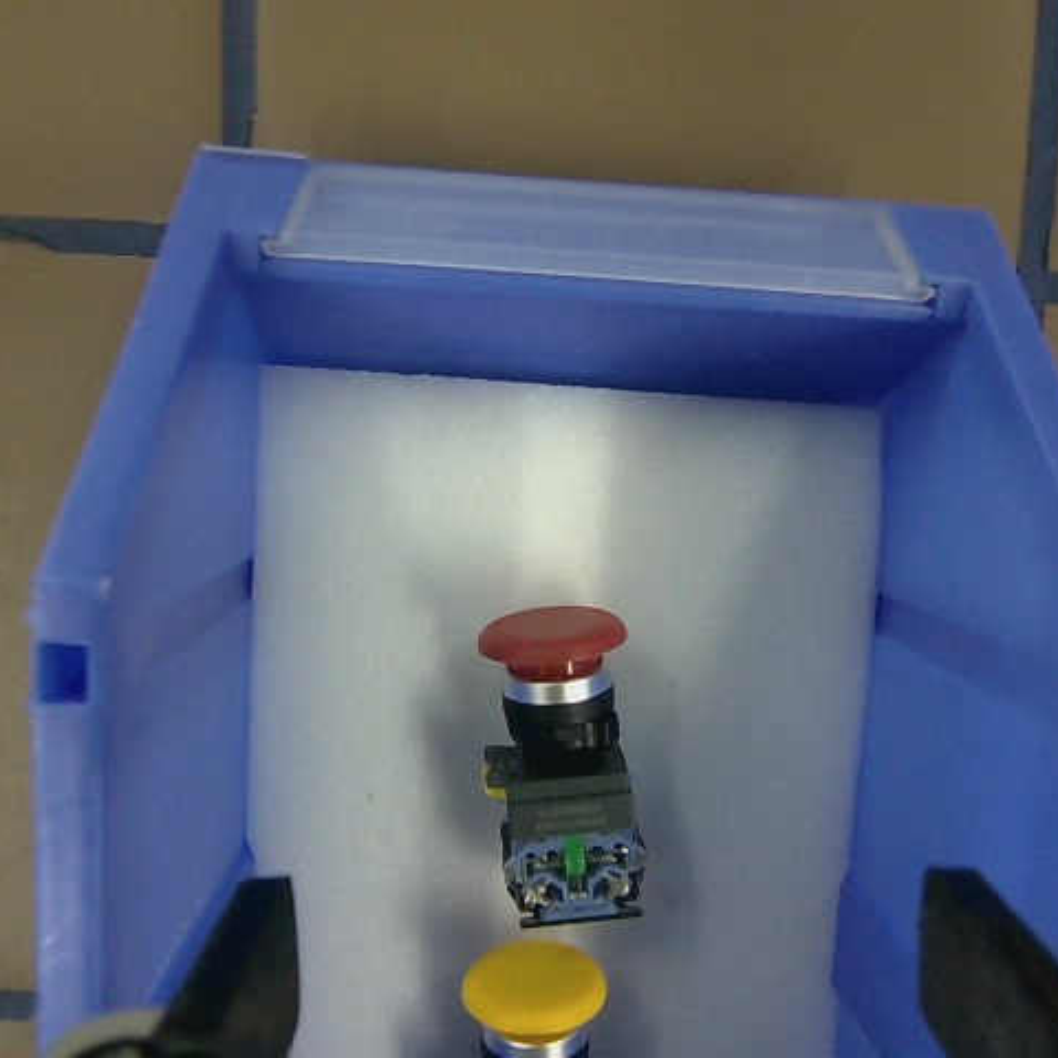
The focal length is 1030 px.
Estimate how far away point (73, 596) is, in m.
0.17
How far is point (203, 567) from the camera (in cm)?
23.6
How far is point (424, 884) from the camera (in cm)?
29.6
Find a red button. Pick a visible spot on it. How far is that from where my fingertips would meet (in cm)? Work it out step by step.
Where the fingertips would meet: pixel (602, 898), depth ≈ 16.0 cm
Red button: pixel (549, 644), depth ≈ 25.7 cm
Ahead = object depth - fingertip depth = 25.7 - 16.0 = 9.7 cm
Right of the fingertips ≈ -0.6 cm
Down from the fingertips ≈ -2.9 cm
Distance = sqrt(ahead^2 + right^2 + down^2) = sqrt(9.7^2 + (-0.6)^2 + (-2.9)^2) = 10.1 cm
